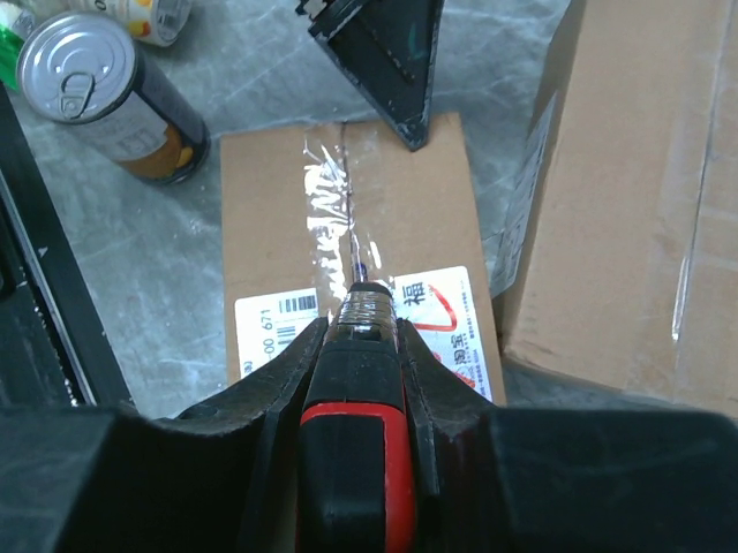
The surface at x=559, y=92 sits 27.2 cm from the camera.
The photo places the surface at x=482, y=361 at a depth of 23.7 cm.
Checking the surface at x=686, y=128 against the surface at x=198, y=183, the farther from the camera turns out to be the surface at x=198, y=183.
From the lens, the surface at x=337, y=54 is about 23.4 cm away.
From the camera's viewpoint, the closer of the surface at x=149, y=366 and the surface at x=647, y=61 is the surface at x=647, y=61.
